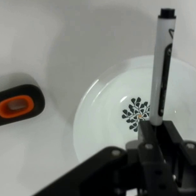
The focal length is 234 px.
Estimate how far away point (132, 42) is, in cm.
26.1
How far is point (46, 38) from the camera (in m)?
0.252
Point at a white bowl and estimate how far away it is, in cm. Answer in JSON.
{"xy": [98, 123], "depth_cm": 26.6}
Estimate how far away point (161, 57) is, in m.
0.144
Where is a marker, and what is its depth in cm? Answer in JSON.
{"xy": [161, 75], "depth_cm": 14.8}
